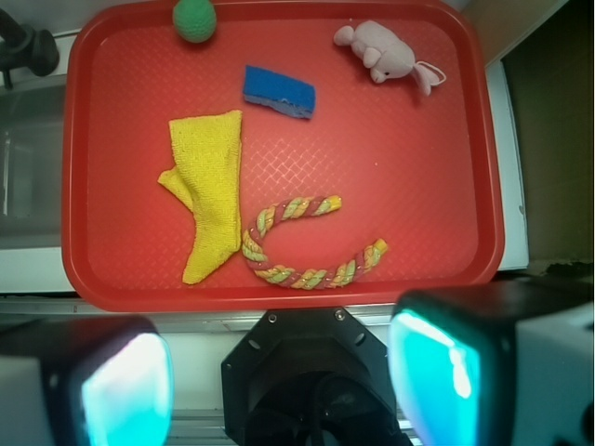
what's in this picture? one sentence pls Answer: A red tray seen from above holds a green ball, a blue sponge, a yellow cloth, a twisted multicolored rope and a small pale pink plush toy, with black gripper parts along the bottom of the view.
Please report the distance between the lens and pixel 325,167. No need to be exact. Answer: about 29 centimeters
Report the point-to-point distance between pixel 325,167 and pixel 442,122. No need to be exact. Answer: about 13 centimeters
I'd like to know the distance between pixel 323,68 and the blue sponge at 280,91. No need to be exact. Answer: about 6 centimeters
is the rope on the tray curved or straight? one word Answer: Curved
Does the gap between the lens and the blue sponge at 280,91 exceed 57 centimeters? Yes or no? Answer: no
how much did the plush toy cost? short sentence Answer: I can't tell its price from the photo.
